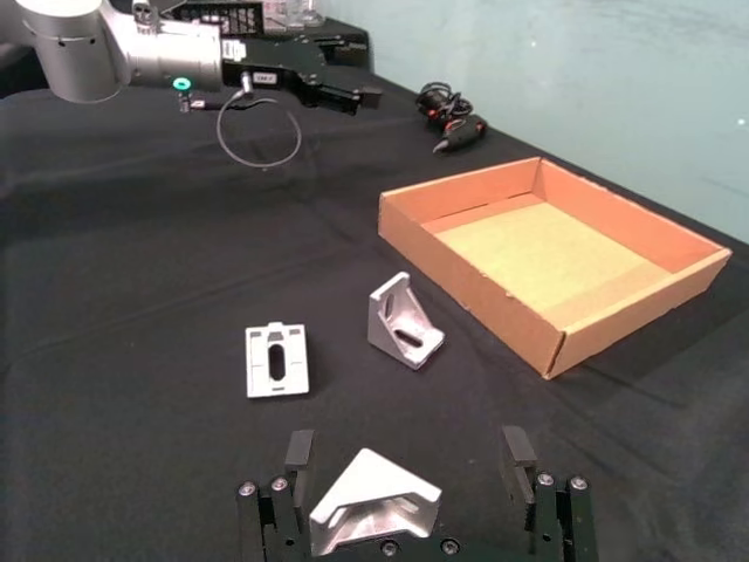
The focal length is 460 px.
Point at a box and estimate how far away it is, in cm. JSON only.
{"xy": [563, 266], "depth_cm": 39.9}
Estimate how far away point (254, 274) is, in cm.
36.0
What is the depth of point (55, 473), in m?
0.225
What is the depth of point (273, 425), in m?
0.255
